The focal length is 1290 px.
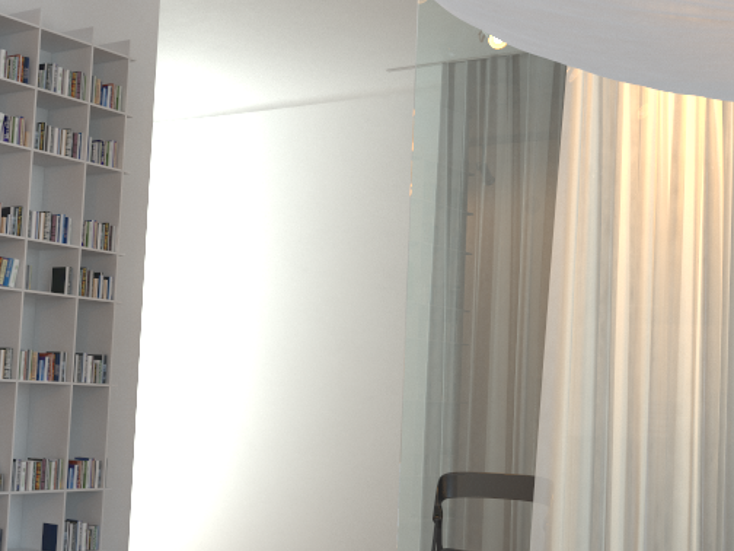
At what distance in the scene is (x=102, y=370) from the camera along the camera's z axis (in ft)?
16.2

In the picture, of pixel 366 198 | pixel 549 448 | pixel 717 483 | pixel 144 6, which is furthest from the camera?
pixel 366 198

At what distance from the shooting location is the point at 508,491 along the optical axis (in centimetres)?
284

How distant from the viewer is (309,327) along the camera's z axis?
24.0 feet

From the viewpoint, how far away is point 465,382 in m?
2.93

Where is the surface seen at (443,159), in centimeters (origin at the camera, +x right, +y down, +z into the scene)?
(18, -27, 303)

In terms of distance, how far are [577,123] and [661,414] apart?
0.66 m

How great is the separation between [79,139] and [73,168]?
11 centimetres

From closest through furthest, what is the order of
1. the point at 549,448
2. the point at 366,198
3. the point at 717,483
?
1. the point at 717,483
2. the point at 549,448
3. the point at 366,198

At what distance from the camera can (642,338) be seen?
271 centimetres

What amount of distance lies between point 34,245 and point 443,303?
2336 millimetres

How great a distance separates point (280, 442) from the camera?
7.34m

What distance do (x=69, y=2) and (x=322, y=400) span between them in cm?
289

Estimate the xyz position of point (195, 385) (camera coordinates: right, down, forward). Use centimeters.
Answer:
(-103, 66, 774)

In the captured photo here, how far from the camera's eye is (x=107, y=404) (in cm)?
496

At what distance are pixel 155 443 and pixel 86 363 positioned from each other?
307cm

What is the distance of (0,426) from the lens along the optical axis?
4.61m

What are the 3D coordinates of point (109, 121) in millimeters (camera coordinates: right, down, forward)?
(-1027, -613, 5116)

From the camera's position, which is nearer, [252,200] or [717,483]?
[717,483]

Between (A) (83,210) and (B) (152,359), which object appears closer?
(A) (83,210)

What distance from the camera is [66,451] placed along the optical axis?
4779 millimetres

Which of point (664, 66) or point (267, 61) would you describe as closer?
point (664, 66)

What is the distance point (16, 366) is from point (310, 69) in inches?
110
